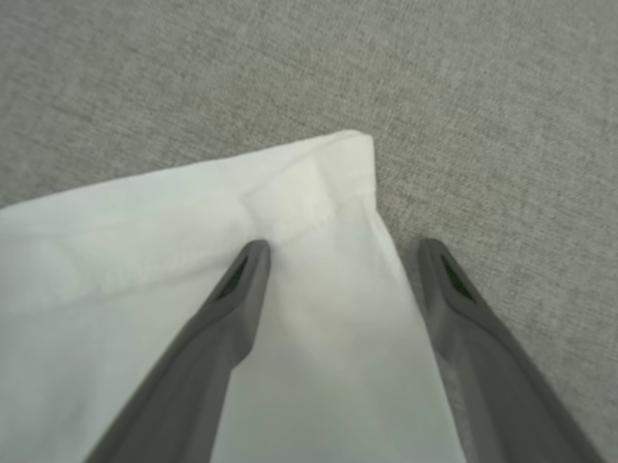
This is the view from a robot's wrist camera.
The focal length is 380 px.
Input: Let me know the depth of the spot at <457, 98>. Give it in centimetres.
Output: 11.1 cm
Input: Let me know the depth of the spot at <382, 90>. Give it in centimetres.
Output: 11.0 cm
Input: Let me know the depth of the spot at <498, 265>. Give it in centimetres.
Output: 10.6 cm
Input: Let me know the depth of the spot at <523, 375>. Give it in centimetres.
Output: 6.5 cm
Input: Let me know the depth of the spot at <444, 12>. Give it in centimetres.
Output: 11.4 cm
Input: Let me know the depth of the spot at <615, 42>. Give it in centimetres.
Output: 11.9 cm
